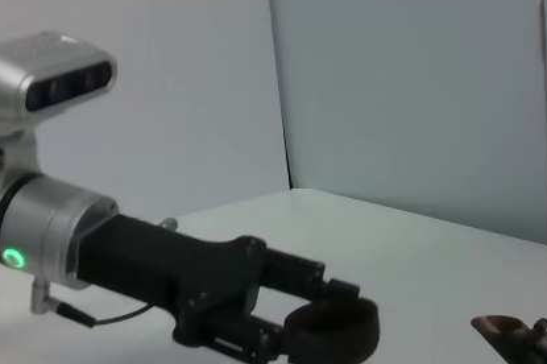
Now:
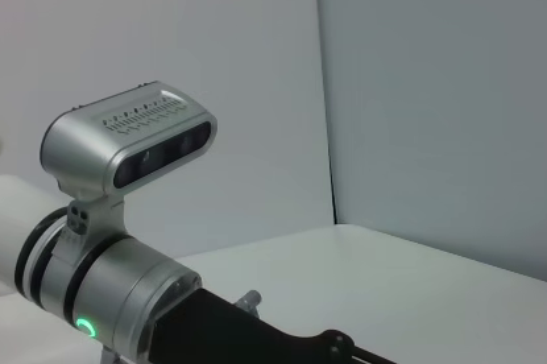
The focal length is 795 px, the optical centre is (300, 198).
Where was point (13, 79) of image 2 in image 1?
out of view
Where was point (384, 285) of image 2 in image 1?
[337, 242]
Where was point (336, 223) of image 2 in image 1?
[291, 188]
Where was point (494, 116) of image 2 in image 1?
[440, 74]
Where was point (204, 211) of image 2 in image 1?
[158, 178]
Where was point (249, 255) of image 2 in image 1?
[204, 219]
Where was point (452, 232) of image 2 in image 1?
[402, 190]
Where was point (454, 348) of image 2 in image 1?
[404, 295]
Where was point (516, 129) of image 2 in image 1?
[460, 86]
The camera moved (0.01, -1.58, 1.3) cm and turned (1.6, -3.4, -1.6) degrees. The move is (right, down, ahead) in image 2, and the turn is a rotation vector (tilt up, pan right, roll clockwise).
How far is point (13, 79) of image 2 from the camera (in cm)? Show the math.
Match in image 1: out of view, so can't triangulate
Estimated depth: about 78.2 cm
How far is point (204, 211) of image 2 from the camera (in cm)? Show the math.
Match in image 1: (158, 178)
Lens distortion: small
With the camera's turn undone = (158, 178) rotated by (-1.6, 3.4, 1.6) degrees = (207, 197)
Disparity in y = 197 - 211 = -14 px
Pixels from centre = 197 - 198 = -1 px
Depth = (focal length * move down - pixels from centre * move ahead) / disparity = (795 * (-1.58) - (-1) * 1.3) / (-14) = (-1256.1 - (-1.3)) / (-14) = -1254.8 / (-14) = 89.6 cm
